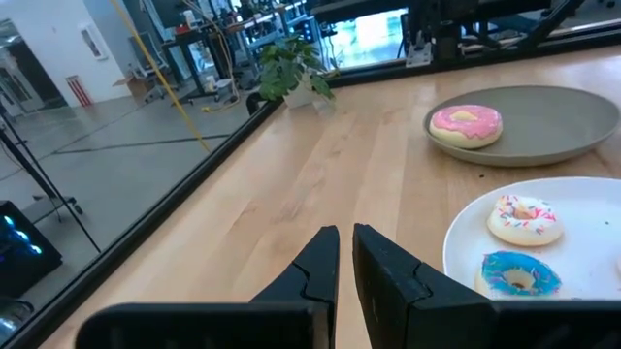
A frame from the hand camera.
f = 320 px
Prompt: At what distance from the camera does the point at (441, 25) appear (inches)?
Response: ~24 in.

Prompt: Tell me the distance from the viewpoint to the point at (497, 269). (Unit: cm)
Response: ~22 cm.

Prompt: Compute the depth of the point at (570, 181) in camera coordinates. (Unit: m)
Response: ~0.28 m.

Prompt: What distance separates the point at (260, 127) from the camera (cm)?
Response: ~66 cm.

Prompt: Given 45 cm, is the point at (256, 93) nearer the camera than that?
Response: No.

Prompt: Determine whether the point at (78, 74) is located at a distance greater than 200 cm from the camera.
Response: Yes.

